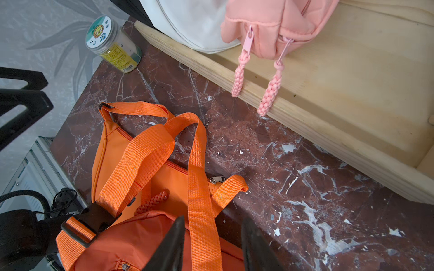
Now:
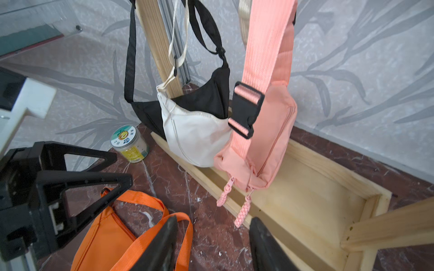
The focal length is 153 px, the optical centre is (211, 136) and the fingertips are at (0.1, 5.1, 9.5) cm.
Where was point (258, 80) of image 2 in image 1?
out of view
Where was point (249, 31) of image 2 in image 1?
out of view
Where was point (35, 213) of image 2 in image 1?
out of view
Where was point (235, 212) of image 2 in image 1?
[258, 98]
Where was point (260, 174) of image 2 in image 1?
[303, 14]
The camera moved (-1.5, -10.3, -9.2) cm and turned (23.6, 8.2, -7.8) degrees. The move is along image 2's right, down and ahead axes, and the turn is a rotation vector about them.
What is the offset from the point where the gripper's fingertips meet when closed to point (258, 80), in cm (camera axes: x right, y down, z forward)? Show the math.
Same point in image 1: out of view, so can't triangulate
Estimated depth ≈ 17.9 cm
Right of the camera ≈ 5.5 cm
Down from the camera ≈ -6.2 cm
From the fingertips = (right, down, depth) − fingertips = (5.5, -6.2, 17.9) − (0.1, 5.1, 9.5) = (5.4, -11.3, 8.4) cm
If I closed now, would that point be between the fingertips? no
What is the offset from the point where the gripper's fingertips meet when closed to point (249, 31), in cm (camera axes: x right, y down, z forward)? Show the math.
Same point in image 1: out of view, so can't triangulate
Estimated depth ≈ 16.1 cm
Right of the camera ≈ 4.0 cm
Down from the camera ≈ -10.4 cm
From the fingertips = (right, down, depth) − fingertips = (4.0, -10.4, 16.1) − (0.1, 5.1, 9.5) = (3.9, -15.5, 6.6) cm
If I closed now, would that point be between the fingertips? no
